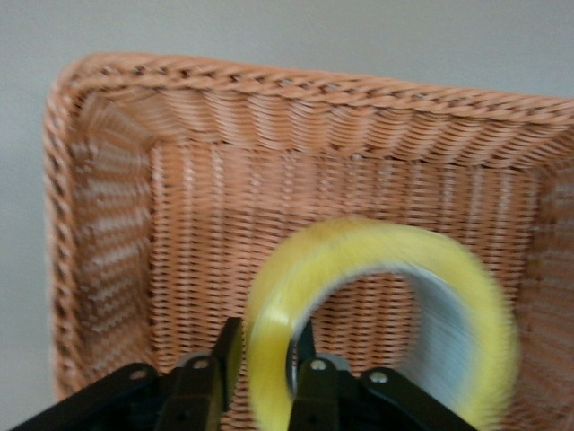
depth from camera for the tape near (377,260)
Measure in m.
around 0.13 m
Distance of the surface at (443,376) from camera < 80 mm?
nope
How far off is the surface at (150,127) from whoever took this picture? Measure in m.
around 0.22 m
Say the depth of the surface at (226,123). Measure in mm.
around 216 mm
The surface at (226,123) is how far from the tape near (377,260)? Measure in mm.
around 134 mm
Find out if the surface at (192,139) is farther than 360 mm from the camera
nope
